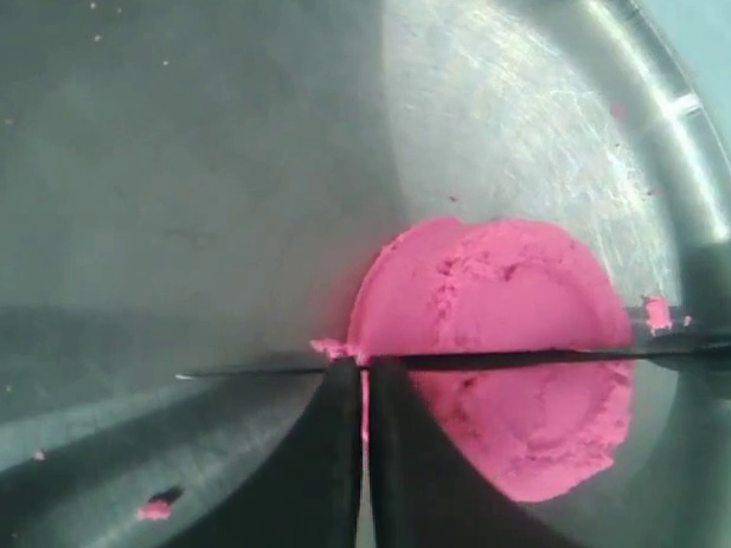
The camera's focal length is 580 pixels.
[request] Is the surface at (260,18) more in the foreground than the dough at (656,313)? Reply YES or NO.
[reply] YES.
[request] Is the surface at (2,230) more in the foreground than the blade at (514,360)? Reply YES or NO.
[reply] YES.
[request] Is the surface at (543,122) more in the foreground than the surface at (85,216)? Reply YES or NO.
[reply] NO.
[request] Is the surface at (401,139) more in the foreground than the surface at (21,12)? Reply YES or NO.
[reply] NO.
[request] How far from the camera would you say the surface at (404,331) is? Use a full sentence.
[reply] The surface at (404,331) appears at a camera distance of 13.1 centimetres.
[request] Between the dough at (656,313) and the blade at (514,360), how far is it? Use a full sentence.
[reply] From the blade at (514,360) to the dough at (656,313) it is 9.3 centimetres.
